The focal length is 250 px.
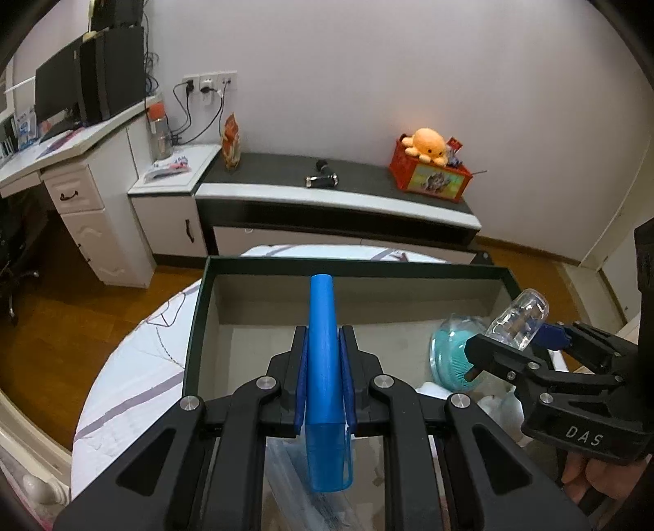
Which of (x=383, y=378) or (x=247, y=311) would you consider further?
(x=247, y=311)

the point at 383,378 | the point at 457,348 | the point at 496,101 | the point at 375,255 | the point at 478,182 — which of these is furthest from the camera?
the point at 478,182

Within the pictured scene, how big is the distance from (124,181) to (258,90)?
0.654 metres

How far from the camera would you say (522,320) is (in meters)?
0.116

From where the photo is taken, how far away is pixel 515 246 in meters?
1.577

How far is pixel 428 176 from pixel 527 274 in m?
1.310

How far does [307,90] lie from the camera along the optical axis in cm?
85.3

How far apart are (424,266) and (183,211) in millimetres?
904

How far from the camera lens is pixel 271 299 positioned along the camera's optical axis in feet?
0.656

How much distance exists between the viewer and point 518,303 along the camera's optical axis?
0.416ft

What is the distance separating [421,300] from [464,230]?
0.944 meters

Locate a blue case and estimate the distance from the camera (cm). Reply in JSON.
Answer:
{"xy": [323, 327], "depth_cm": 11.6}

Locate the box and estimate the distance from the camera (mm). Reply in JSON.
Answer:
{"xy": [200, 323], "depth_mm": 143}

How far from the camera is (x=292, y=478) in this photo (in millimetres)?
121

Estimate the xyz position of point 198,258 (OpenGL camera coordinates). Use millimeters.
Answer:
(-550, 49, -1047)

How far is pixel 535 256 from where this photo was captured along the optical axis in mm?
1643

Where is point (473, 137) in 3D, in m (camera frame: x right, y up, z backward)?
(0.776, 0.673, -0.981)

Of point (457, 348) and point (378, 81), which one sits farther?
point (378, 81)

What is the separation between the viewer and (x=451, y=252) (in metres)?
1.036
